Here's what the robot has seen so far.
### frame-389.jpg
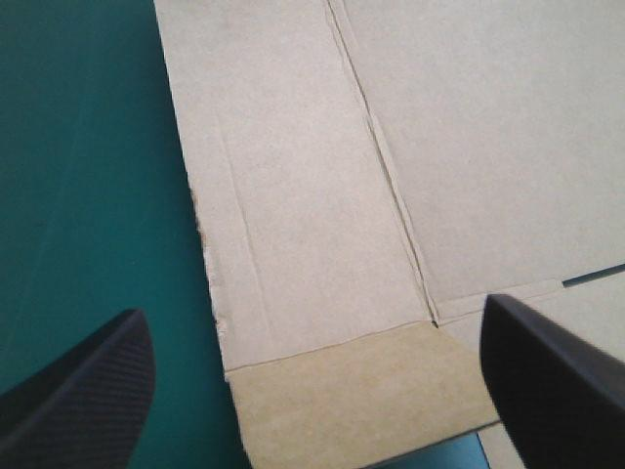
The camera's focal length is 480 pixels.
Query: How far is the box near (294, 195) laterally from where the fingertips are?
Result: left by 0.8 centimeters
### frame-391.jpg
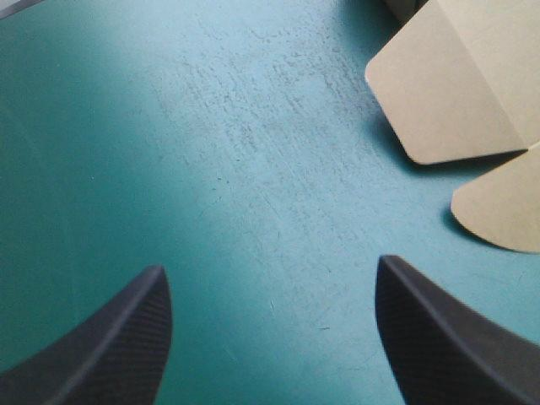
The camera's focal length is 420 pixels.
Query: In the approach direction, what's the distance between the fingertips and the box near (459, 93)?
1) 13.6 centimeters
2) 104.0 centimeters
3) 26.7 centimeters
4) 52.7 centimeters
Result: 3) 26.7 centimeters
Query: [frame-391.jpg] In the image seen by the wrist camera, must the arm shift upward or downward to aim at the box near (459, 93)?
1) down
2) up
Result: 2) up
